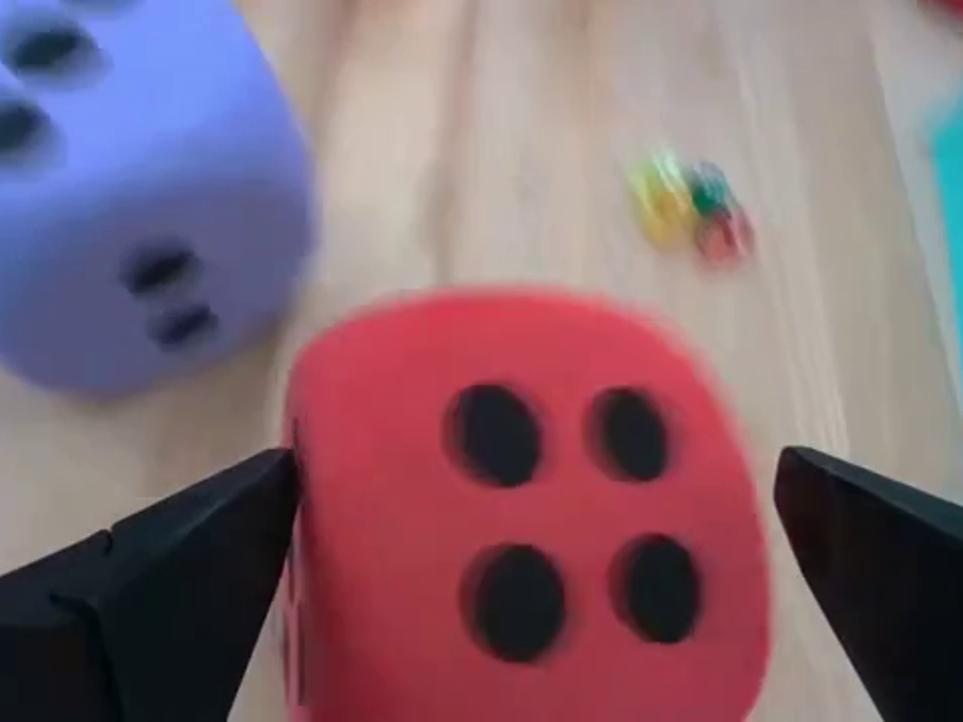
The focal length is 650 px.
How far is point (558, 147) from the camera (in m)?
0.252
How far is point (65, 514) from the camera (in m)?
0.169
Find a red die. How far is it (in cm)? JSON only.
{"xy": [518, 510], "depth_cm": 10.0}
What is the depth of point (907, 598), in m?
0.078
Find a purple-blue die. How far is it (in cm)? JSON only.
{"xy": [67, 171], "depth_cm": 11.9}
